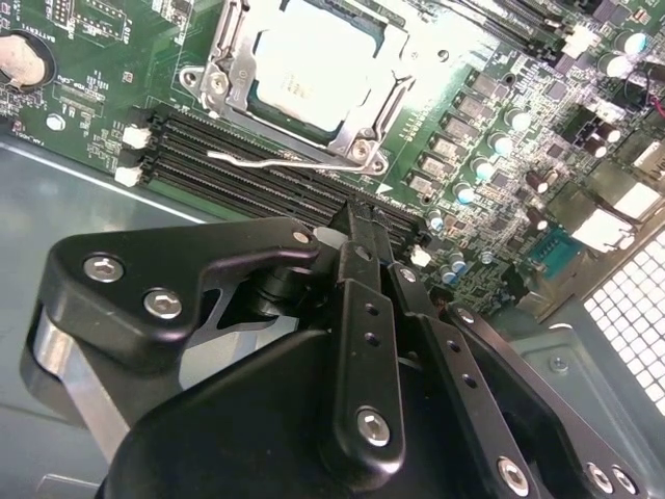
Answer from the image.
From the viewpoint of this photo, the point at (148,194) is 20.8 cm away.
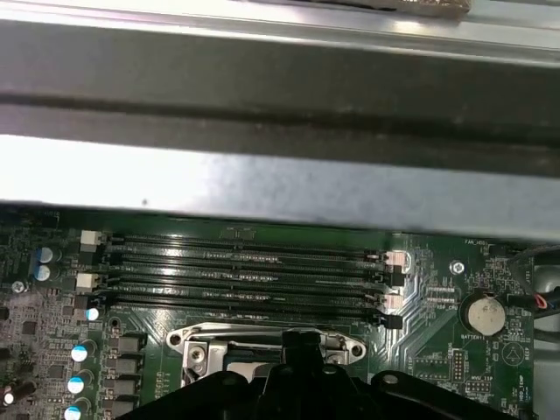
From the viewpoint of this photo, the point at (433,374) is 18.1 cm away.
